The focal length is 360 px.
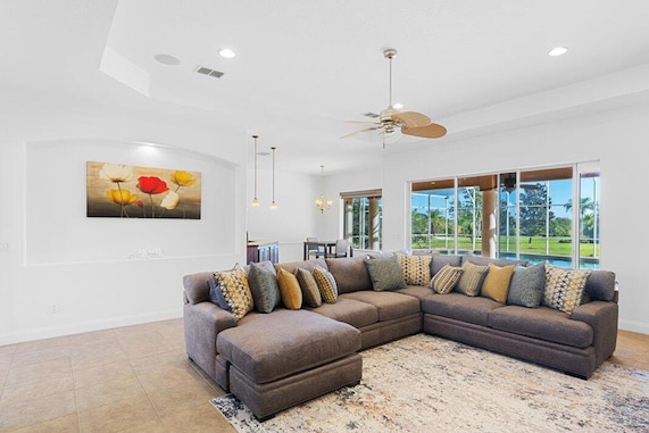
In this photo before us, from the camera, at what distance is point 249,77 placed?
4.20 m

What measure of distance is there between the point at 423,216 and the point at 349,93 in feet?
12.0

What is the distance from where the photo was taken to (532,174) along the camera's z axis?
543 cm

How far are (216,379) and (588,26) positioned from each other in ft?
14.4

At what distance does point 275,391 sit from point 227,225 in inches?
150

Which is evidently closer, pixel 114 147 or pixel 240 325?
pixel 240 325

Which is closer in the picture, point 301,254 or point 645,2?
point 645,2

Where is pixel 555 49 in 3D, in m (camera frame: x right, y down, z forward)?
(2.31, -1.66, 3.51)

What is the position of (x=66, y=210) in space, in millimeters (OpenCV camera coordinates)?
(-3226, -68, 4580)

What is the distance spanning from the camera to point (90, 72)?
360cm

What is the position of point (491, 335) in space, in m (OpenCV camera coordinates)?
(1.75, 1.25, 3.65)

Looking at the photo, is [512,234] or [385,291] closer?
[385,291]

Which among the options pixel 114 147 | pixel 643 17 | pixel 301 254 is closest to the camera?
pixel 643 17

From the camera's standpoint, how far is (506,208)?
575cm

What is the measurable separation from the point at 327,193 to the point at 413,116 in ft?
27.5

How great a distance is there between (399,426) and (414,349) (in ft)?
4.98

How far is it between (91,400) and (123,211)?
2.81 m

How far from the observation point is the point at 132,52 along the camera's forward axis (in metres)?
3.64

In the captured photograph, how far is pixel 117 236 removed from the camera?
496 cm

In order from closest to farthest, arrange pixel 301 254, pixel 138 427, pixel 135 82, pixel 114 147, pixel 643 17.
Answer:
pixel 138 427
pixel 643 17
pixel 135 82
pixel 114 147
pixel 301 254

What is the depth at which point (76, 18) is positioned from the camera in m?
2.71

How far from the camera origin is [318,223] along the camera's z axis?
38.5 feet

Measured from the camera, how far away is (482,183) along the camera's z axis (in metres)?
6.16
